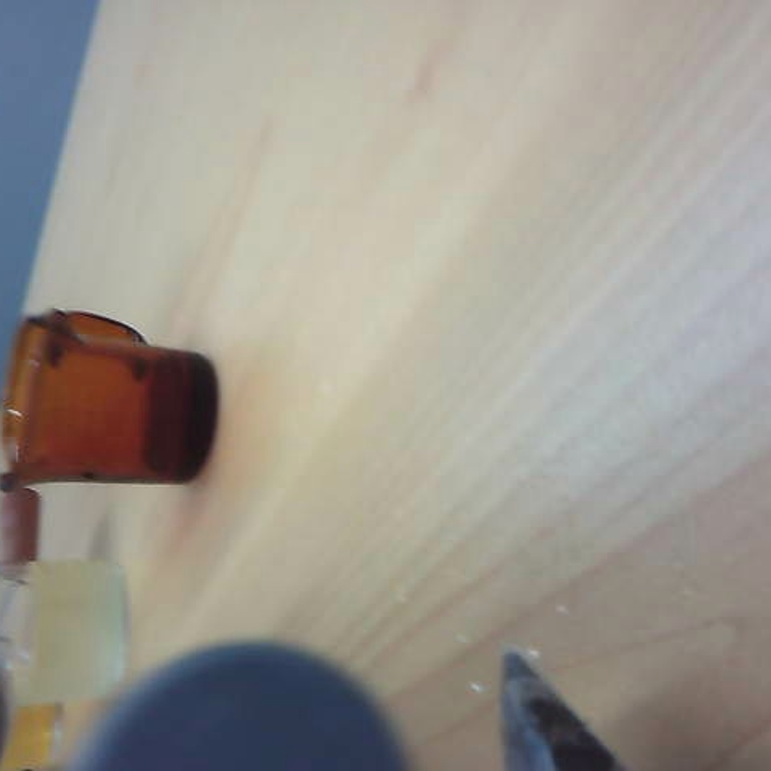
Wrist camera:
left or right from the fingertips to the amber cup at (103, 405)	Left.
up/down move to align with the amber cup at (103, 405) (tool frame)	Down by 0.047 metres.
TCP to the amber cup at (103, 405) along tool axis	0.132 metres.
